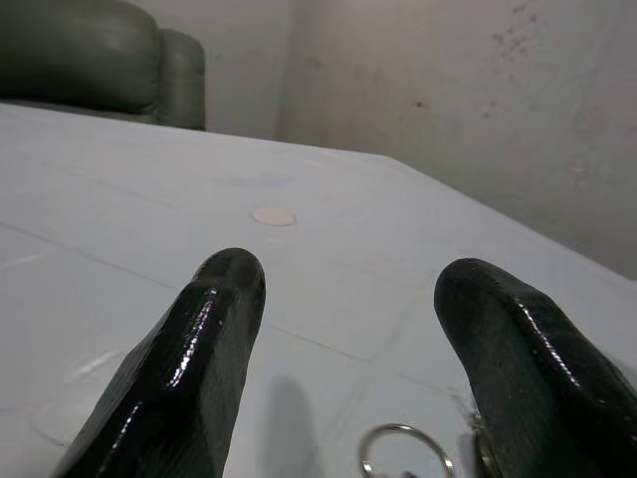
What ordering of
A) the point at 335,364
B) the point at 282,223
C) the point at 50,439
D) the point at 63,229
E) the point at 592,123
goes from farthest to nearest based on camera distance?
the point at 592,123 → the point at 282,223 → the point at 63,229 → the point at 335,364 → the point at 50,439

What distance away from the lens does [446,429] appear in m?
0.209

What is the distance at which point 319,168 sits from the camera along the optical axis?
2.318ft

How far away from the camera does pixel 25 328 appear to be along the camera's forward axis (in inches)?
8.36

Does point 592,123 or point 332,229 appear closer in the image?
point 332,229

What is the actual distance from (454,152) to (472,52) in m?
0.212

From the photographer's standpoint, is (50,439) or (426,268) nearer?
(50,439)

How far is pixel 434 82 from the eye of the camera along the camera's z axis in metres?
0.910

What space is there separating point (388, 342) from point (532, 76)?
74.5cm

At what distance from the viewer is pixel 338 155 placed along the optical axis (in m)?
0.807

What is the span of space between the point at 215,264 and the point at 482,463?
0.585 feet

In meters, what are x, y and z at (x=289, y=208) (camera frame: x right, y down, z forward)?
(-0.038, -0.031, 0.462)

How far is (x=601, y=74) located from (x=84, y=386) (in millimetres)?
831

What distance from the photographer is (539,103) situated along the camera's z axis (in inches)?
30.86

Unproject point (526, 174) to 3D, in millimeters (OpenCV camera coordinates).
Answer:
(412, -123, 810)

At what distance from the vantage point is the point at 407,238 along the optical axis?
1.491 ft

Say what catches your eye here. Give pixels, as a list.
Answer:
- key ring (404, 456)

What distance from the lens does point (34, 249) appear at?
0.921 ft
